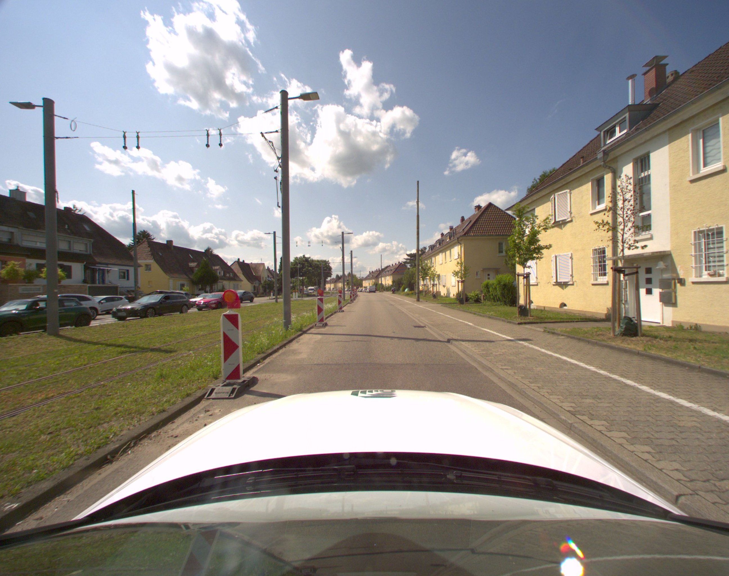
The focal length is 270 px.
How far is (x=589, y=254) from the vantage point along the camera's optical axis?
11.6 metres

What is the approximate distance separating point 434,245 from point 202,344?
42618 mm

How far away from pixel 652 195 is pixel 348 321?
1159cm

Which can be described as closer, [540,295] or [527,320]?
[527,320]

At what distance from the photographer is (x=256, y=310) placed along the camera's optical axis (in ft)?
72.5

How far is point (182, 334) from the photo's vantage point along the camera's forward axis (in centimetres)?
1034

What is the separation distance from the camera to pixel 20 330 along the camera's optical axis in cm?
1005

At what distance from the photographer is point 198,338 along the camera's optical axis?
9.36 metres

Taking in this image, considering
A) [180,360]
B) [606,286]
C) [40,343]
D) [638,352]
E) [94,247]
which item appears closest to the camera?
[638,352]

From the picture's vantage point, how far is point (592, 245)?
1144 cm

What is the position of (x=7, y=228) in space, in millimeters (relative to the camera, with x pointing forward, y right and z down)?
(23375, -31064, -4889)

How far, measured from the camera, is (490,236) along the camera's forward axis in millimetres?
27196

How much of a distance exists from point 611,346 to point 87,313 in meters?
19.5

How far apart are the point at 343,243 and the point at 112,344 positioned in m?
26.5

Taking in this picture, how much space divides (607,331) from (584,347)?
1772 millimetres

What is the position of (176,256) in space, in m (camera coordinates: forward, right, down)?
(46.79, -33.11, -5.04)

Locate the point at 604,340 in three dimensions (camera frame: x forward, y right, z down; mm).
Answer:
(6348, 5475, 1247)

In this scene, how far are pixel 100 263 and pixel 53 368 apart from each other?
34551 mm

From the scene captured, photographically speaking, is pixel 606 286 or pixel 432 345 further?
pixel 606 286

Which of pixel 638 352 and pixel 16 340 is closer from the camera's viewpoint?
pixel 638 352

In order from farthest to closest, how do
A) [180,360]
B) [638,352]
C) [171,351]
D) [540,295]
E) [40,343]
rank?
1. [540,295]
2. [40,343]
3. [171,351]
4. [180,360]
5. [638,352]

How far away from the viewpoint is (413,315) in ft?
46.1

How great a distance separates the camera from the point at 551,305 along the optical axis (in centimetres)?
1409
